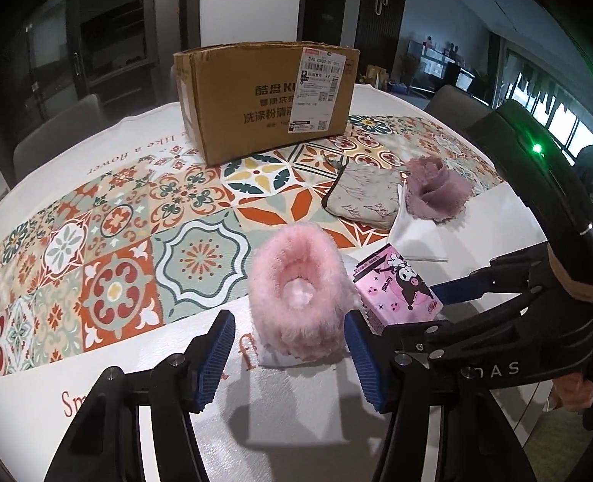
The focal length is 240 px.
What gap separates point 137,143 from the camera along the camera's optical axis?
1.098 feet

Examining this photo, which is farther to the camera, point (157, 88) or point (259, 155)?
point (157, 88)

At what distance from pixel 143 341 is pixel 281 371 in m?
0.107

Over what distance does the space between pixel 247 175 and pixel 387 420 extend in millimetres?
280

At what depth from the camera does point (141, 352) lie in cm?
13.4

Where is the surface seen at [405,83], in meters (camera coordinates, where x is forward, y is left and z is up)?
(2.209, -1.353, 1.966)

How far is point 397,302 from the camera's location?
147 mm

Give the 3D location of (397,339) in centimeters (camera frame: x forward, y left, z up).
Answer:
(12.3, -6.1, -5.8)

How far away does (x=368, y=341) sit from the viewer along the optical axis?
8.8cm

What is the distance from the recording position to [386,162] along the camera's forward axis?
321mm

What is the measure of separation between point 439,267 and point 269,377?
0.187 metres

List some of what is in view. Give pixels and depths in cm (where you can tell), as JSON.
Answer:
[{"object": "patterned tablecloth", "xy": [112, 232], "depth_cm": 20.3}, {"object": "cardboard box", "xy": [266, 98], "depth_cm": 24.2}, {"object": "fluffy pink band", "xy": [299, 292]}]

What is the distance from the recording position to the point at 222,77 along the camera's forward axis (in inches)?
7.62

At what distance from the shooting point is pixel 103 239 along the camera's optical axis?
0.196 m

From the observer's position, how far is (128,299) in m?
0.159

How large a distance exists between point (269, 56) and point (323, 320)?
0.263 m

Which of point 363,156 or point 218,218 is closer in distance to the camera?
point 218,218

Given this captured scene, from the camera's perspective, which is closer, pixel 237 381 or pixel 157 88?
pixel 237 381
